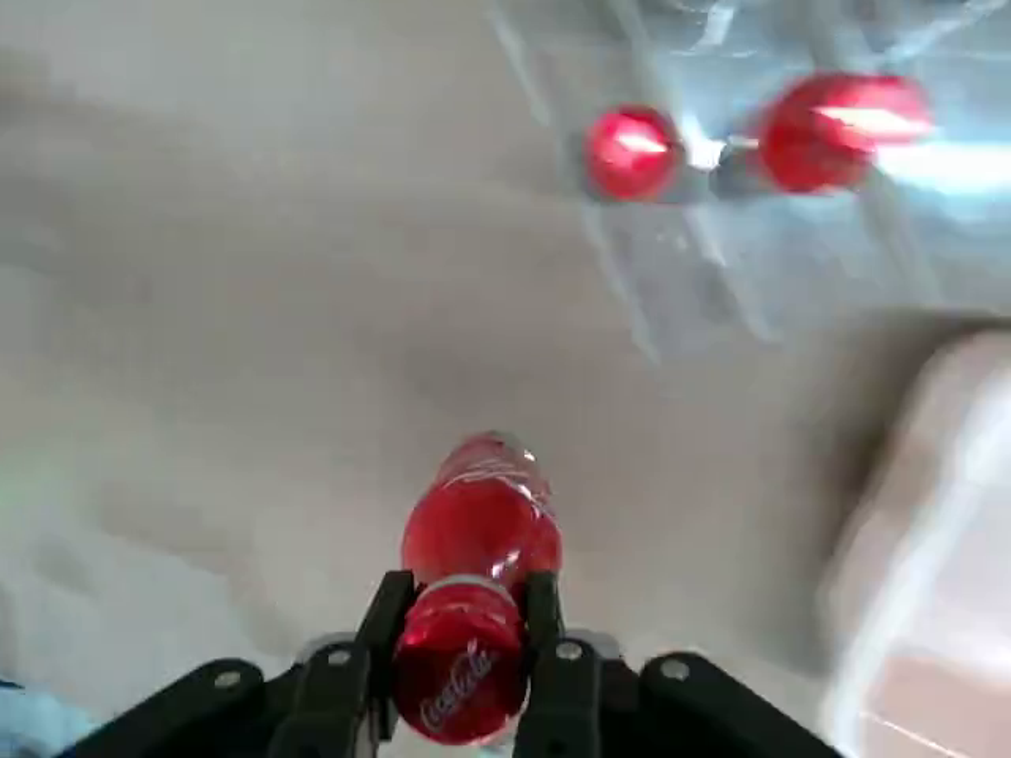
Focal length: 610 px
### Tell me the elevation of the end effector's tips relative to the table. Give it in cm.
38.2

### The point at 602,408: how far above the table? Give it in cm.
0.0

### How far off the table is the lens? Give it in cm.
50.6

